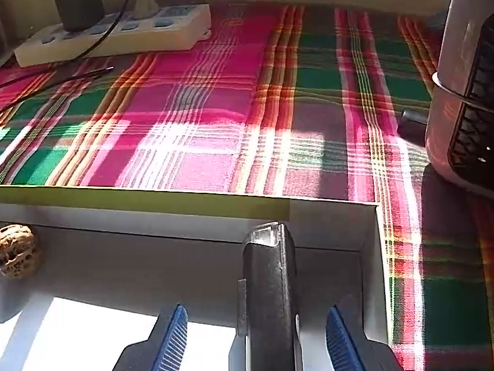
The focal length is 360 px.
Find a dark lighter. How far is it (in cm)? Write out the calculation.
Pixel: (270, 307)
Edges: (238, 311), (296, 307)
Apparent size = √((296 − 238)² + (311 − 307)²) = 58 px
Real size ≈ 2.2 cm
Depth = focal length × real size ÷ apparent size = 360 × 2.2 ÷ 58 = 13.7 cm
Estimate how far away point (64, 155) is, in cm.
23.5
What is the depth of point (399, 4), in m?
0.362
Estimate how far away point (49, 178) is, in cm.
22.1
